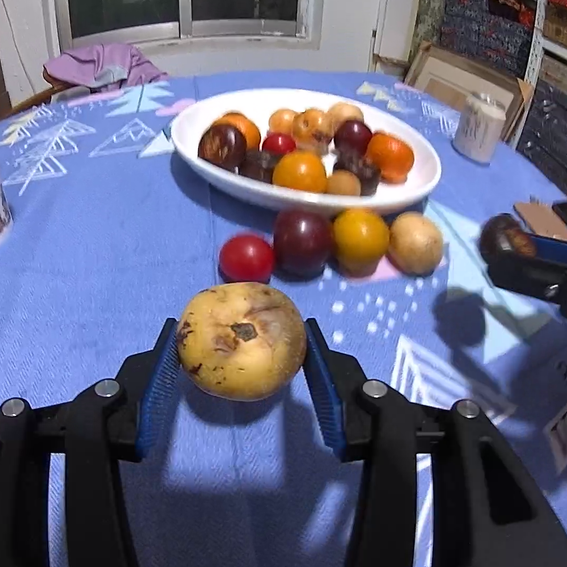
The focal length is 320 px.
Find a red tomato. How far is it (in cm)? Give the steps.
Position in the image: (246, 258)
Edges: (219, 257), (274, 258)
Span in the image = √((274 − 219)² + (258 − 257)²) = 55 px
Actual span ≈ 3.0 cm
Depth = focal length × actual span ÷ span in the image = 320 × 3.0 ÷ 55 = 17.5 cm
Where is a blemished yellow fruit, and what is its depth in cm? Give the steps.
Position in the image: (240, 334)
Edges: (177, 346), (305, 337)
Span in the image = √((305 − 177)² + (346 − 337)²) = 128 px
Actual span ≈ 4.3 cm
Depth = focal length × actual span ÷ span in the image = 320 × 4.3 ÷ 128 = 10.8 cm
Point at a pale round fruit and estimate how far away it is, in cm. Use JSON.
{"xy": [416, 250], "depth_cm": 18.4}
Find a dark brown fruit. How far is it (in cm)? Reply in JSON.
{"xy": [222, 146], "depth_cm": 22.7}
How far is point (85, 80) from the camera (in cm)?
87.1
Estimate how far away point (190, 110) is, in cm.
31.0
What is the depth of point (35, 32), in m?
0.88
